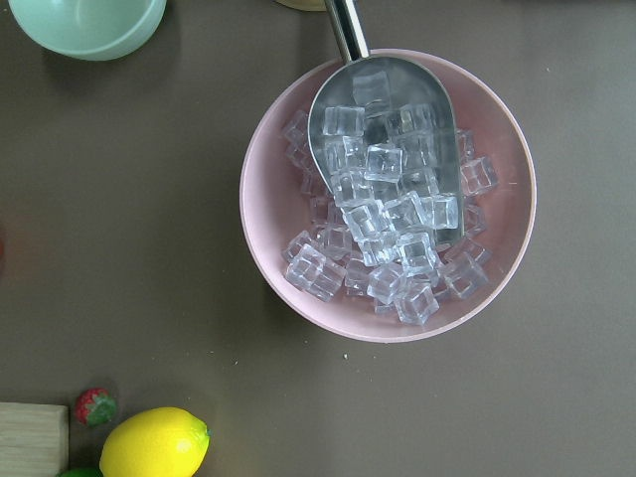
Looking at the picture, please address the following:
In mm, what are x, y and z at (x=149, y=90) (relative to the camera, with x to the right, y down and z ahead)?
(-157, -136, 426)

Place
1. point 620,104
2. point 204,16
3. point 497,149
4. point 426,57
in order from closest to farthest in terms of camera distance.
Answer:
point 426,57, point 497,149, point 620,104, point 204,16

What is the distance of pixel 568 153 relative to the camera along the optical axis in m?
0.392

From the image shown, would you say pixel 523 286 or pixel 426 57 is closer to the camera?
pixel 426 57

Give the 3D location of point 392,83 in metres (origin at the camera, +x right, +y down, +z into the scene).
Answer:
(0.050, -0.105, 0.314)

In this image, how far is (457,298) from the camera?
0.324 meters

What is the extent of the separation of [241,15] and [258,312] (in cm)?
27.1

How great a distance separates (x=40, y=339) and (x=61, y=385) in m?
0.047

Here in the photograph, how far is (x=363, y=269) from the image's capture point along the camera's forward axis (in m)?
0.339

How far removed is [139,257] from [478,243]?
0.294 metres

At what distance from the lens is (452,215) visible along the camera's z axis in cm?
31.1

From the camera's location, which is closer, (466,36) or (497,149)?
(497,149)

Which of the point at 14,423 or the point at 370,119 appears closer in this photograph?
the point at 370,119

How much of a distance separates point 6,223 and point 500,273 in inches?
17.19

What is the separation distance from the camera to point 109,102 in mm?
429

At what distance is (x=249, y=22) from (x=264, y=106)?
0.261ft

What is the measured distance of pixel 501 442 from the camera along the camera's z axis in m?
0.389

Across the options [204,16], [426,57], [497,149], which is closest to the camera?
[426,57]

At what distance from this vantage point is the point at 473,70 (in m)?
0.401

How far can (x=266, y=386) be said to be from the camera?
1.335 feet

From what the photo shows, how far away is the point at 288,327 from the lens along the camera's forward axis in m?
0.407

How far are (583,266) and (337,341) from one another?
0.219 m

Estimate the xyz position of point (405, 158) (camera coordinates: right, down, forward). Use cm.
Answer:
(6.0, -5.4, 31.6)
